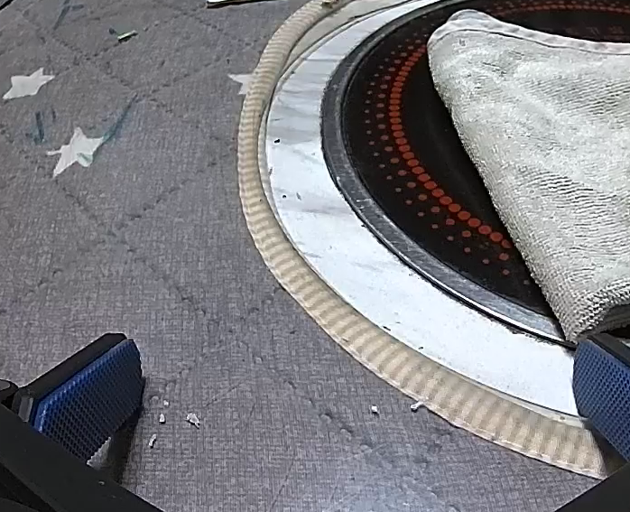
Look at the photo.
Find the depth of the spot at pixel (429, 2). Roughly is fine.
31 cm.
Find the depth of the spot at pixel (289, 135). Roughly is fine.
23 cm.
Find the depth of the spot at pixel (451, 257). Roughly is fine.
19 cm.
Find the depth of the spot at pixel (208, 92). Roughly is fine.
25 cm.
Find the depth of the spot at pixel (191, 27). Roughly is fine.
30 cm.
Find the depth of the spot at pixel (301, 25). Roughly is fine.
29 cm.
